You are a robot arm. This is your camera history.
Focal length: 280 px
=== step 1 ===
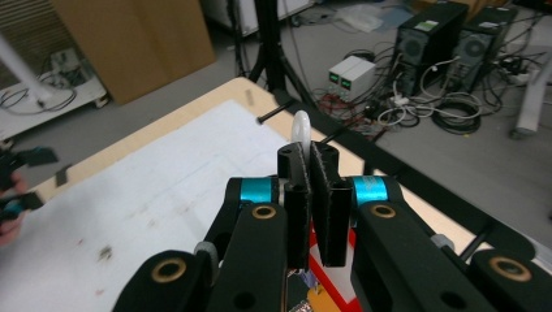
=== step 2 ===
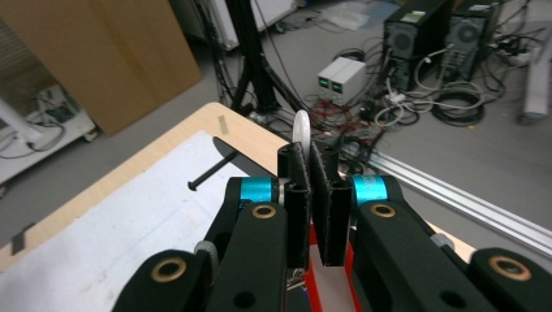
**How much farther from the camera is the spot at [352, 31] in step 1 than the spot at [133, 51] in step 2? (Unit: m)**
0.50 m

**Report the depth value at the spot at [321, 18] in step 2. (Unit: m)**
2.33 m

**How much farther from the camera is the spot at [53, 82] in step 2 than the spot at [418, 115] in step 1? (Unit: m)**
0.66 m

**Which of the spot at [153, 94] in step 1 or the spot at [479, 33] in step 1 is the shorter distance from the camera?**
The spot at [479, 33] in step 1

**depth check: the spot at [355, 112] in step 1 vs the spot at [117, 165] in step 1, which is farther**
The spot at [355, 112] in step 1

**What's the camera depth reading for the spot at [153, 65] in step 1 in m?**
1.85 m

